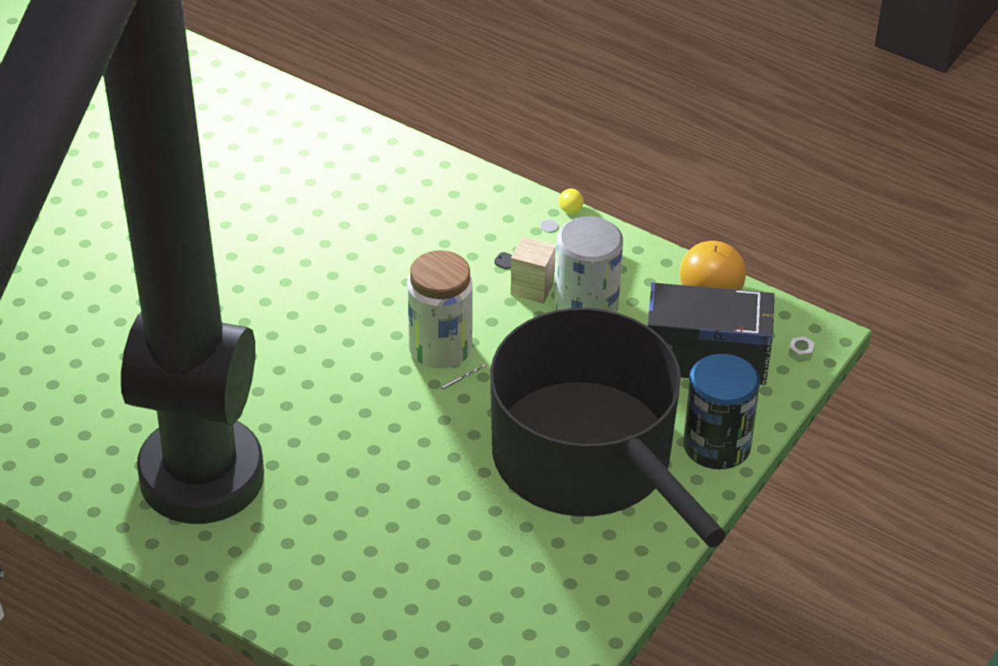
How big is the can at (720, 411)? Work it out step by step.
Real span ≈ 12.6 cm
Endpoints: (714, 469), (727, 354)
Span in pixels = √((727 − 714)² + (469 − 354)²) = 116 px
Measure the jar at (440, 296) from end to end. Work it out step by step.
Real span ≈ 13.4 cm
Endpoints: (440, 249), (440, 367)
Span in pixels = 367 − 249 = 118 px
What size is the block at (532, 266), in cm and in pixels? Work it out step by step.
Real span ≈ 6.8 cm
Endpoints: (525, 298), (539, 241)
Span in pixels = √((539 − 525)² + (298 − 241)²) = 59 px
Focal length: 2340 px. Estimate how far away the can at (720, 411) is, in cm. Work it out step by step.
Depth = focal length × real span ÷ span in pixels = 2340 × 12.6 ÷ 116 = 254.2 cm
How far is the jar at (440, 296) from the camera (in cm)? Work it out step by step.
Depth = focal length × real span ÷ span in pixels = 2340 × 13.4 ÷ 118 = 265.7 cm
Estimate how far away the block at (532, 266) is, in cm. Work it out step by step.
Depth = focal length × real span ÷ span in pixels = 2340 × 6.8 ÷ 59 = 269.7 cm
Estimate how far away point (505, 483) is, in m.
2.496
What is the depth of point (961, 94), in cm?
398.4
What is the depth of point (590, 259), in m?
2.585
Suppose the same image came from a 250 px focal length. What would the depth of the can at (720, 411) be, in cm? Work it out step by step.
Depth = focal length × real span ÷ span in pixels = 250 × 12.6 ÷ 116 = 27.2 cm
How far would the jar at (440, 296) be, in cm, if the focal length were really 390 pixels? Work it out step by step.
Depth = focal length × real span ÷ span in pixels = 390 × 13.4 ÷ 118 = 44.3 cm
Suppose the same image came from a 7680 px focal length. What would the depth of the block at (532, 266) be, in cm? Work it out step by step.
Depth = focal length × real span ÷ span in pixels = 7680 × 6.8 ÷ 59 = 885.2 cm
